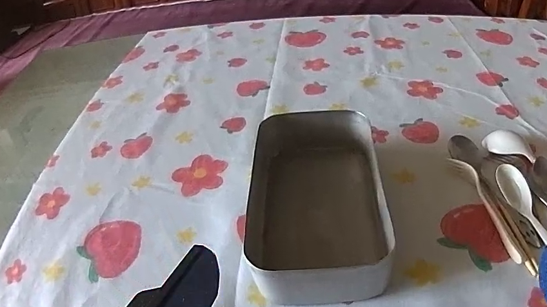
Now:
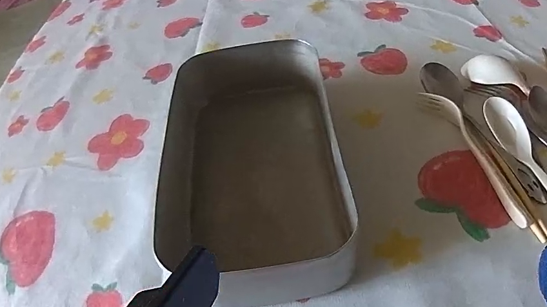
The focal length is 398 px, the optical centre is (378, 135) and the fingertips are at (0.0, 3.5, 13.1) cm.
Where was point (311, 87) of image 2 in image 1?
[363, 149]
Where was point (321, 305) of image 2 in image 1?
out of view
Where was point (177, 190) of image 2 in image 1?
[256, 218]
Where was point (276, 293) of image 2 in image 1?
[327, 293]
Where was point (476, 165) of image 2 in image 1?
[487, 216]
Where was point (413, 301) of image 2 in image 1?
out of view
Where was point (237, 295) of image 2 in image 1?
[295, 292]
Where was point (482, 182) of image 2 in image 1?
[489, 228]
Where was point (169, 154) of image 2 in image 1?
[253, 193]
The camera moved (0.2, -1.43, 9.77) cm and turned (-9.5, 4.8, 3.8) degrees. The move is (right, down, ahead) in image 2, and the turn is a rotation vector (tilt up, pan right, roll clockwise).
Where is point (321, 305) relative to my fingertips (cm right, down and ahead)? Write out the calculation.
Same point in image 1: out of view, so can't triangulate
Depth by eye ~ 23.2 cm
Right of the camera ~ -3.6 cm
Down from the camera ~ 10.7 cm
Offset = (right, down, depth) - fingertips = (-3.6, 10.7, 23.2) - (0.0, 3.5, 13.1) = (-3.6, 7.2, 10.1) cm
Between the fingers? no
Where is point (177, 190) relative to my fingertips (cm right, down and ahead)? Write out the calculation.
Same point in image 1: (256, 218)
Lens distortion: too large to triangulate
Depth by eye ~ 25.6 cm
Right of the camera ~ -14.3 cm
Down from the camera ~ 3.9 cm
Offset = (right, down, depth) - fingertips = (-14.3, 3.9, 25.6) - (0.0, 3.5, 13.1) = (-14.3, 0.4, 12.5) cm
Between the fingers? no
